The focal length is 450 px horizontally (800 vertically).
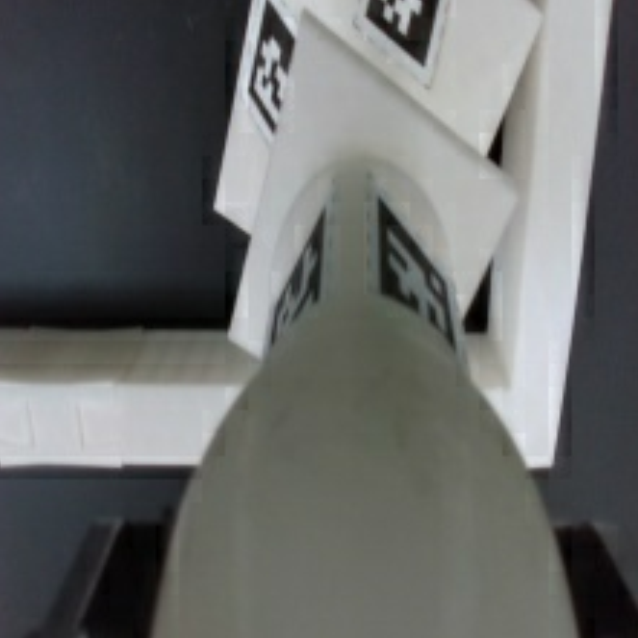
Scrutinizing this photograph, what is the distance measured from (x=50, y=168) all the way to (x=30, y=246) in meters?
0.023

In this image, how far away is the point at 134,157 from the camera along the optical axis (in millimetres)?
187

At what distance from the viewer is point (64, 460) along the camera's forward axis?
18.4 cm

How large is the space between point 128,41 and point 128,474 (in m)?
0.113

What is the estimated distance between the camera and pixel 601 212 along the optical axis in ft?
0.614

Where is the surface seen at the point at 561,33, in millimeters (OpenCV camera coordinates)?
(77, -51, 144)

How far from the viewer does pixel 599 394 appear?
0.206 meters

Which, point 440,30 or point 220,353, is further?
point 220,353

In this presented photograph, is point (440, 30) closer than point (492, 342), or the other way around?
point (440, 30)

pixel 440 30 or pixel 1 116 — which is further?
pixel 1 116

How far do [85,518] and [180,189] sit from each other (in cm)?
11.0

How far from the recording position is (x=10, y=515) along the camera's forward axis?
0.227 meters

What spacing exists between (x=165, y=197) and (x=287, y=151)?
0.216 ft

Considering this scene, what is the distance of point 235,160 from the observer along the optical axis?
6.86 inches

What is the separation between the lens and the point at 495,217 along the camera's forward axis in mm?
150

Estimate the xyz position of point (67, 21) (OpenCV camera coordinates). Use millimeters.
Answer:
(-96, -64, 176)

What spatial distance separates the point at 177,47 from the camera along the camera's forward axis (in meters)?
0.177

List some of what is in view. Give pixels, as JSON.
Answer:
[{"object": "bulb", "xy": [347, 457]}]
